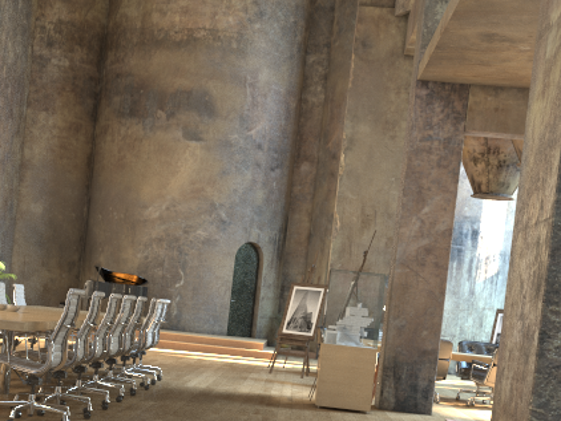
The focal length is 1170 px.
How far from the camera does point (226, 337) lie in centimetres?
2582

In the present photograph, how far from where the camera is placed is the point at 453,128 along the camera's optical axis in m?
14.0

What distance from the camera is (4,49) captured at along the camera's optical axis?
83.8 ft

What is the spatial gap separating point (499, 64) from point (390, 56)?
8305 millimetres

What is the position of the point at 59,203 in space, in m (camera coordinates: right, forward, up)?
(-5.41, 28.43, 0.18)

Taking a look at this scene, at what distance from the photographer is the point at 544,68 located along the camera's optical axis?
7.02 meters

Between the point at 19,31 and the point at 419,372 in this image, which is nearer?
the point at 419,372

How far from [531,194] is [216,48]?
70.4 ft

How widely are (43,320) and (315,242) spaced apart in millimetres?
20500

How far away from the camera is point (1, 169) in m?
26.1

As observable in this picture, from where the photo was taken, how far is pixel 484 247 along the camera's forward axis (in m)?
27.7

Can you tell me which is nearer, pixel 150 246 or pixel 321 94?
pixel 150 246

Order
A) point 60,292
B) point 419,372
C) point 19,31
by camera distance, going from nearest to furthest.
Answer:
1. point 419,372
2. point 19,31
3. point 60,292

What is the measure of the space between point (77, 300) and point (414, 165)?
6.35m

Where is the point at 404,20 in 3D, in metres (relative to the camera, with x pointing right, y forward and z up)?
(2.11, 21.21, 3.25)

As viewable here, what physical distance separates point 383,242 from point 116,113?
9.96 m

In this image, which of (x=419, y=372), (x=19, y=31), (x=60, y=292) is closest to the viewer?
(x=419, y=372)

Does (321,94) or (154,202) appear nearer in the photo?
(154,202)

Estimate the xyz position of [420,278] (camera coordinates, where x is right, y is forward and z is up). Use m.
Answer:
(1.62, 13.88, -0.80)

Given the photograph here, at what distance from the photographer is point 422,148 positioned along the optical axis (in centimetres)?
1401

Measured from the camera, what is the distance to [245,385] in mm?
15328

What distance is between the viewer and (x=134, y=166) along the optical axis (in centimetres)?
2786

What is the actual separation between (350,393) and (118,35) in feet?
58.3
